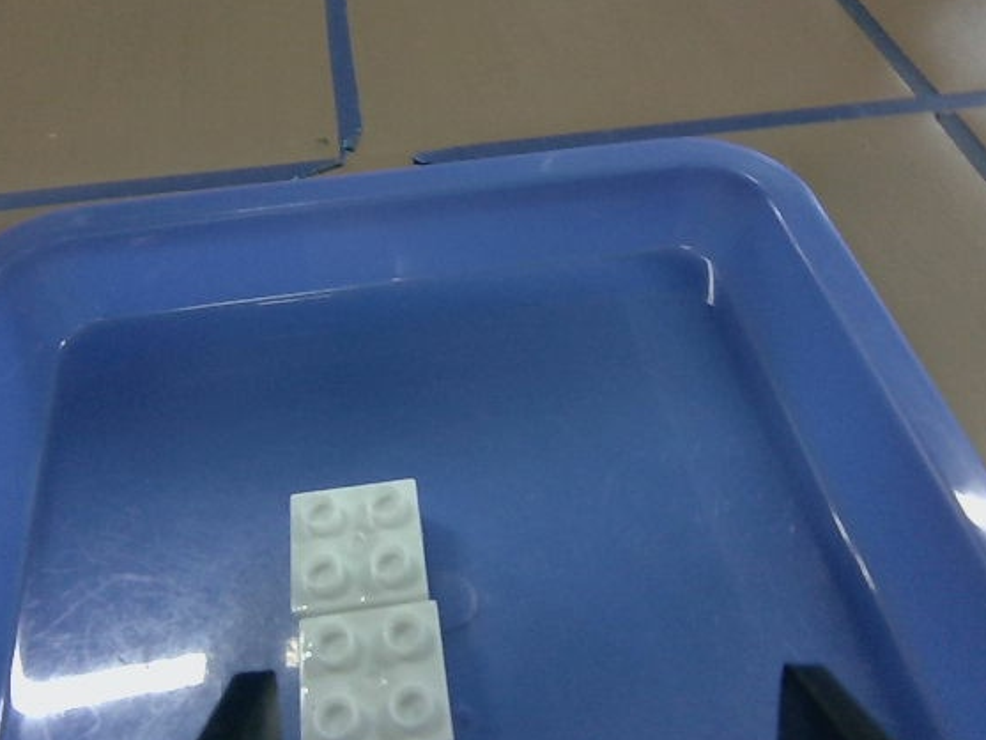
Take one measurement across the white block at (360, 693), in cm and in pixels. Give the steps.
Physical size ≈ 3.2 cm
Endpoints: (302, 701), (444, 683)
Size in pixels = √((444 − 302)² + (701 − 683)²) = 143 px
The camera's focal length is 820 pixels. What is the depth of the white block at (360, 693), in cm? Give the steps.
Depth = focal length × physical size / size in pixels = 820 × 3.2 / 143 = 18.3 cm
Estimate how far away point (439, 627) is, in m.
0.21
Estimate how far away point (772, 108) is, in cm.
33.9
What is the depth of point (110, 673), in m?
0.20
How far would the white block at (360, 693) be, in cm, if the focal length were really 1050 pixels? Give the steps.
Depth = focal length × physical size / size in pixels = 1050 × 3.2 / 143 = 23.5 cm
